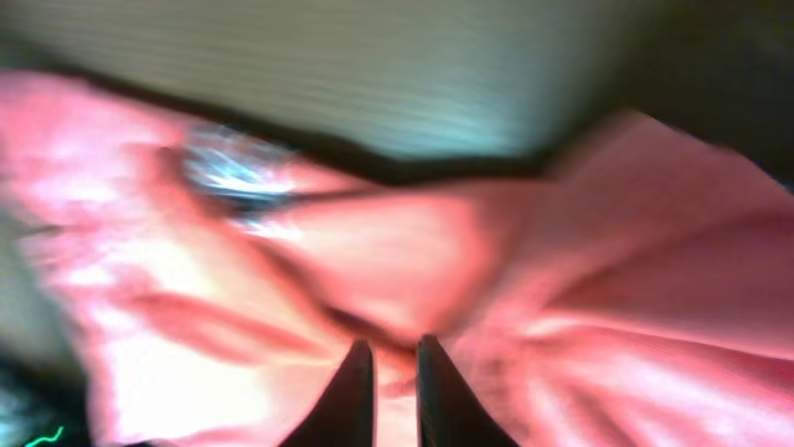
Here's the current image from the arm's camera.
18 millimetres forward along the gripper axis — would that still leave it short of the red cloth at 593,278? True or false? true
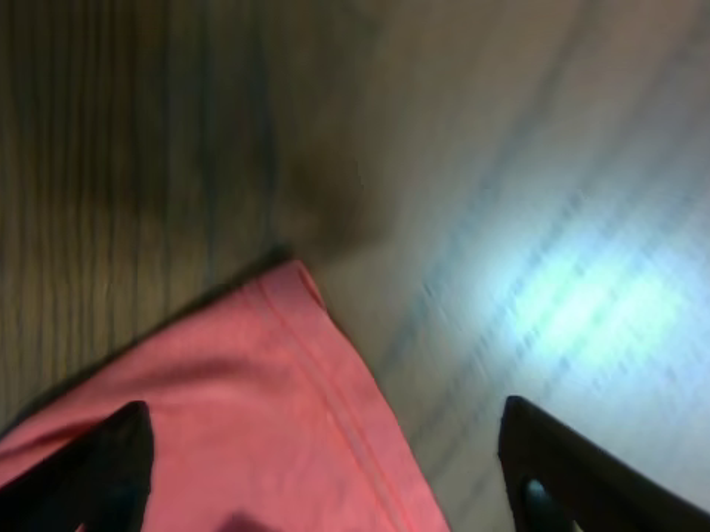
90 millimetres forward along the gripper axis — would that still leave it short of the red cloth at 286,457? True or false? false
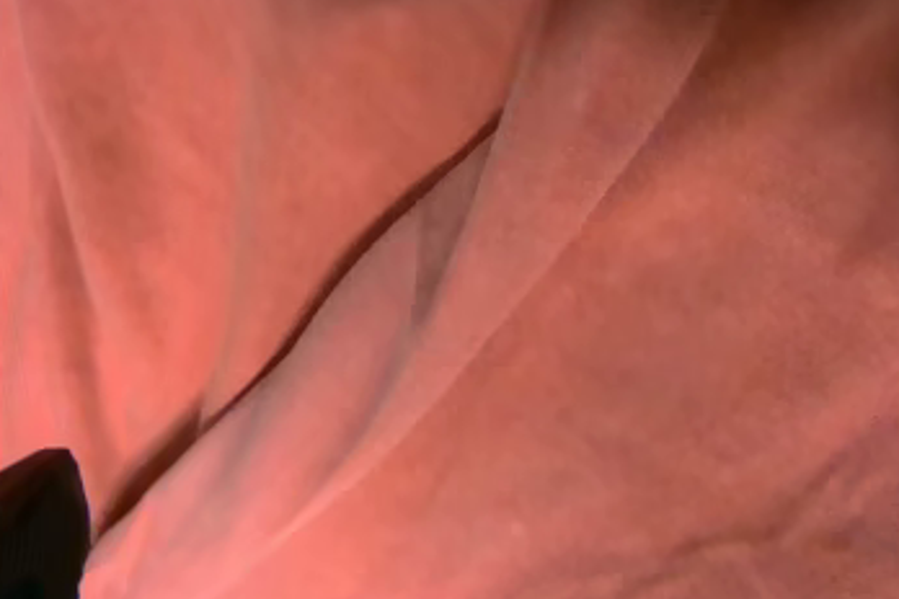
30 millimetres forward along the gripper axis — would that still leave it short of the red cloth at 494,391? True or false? true
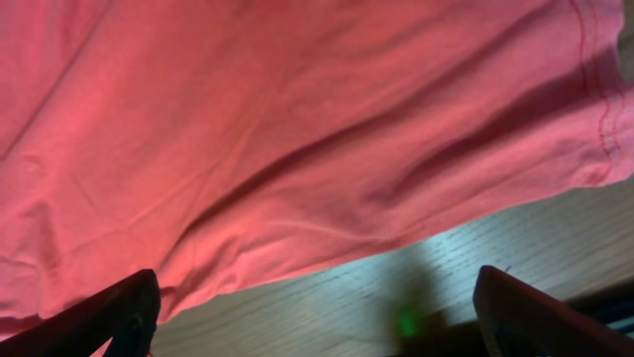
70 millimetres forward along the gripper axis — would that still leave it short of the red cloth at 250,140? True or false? true
